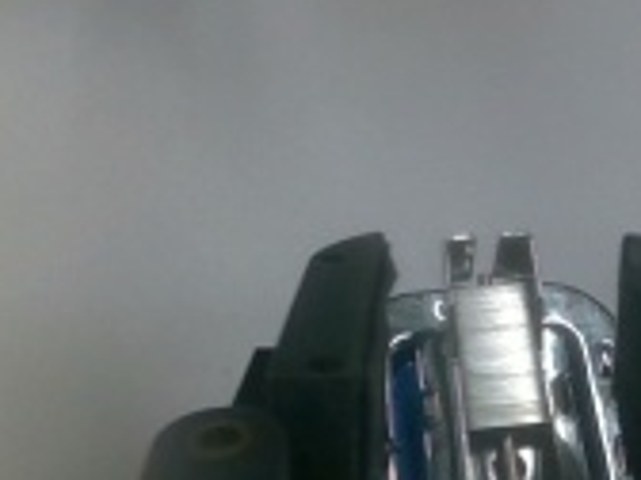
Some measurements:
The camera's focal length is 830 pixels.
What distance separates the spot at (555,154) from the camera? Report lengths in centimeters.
18.9 cm.
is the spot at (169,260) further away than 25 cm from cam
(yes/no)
No.
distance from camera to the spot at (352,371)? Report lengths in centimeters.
7.5 cm.
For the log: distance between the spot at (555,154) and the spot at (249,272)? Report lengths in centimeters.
7.5 cm.
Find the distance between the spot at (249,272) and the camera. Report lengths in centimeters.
18.1 cm.
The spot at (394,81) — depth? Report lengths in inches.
8.1 in.
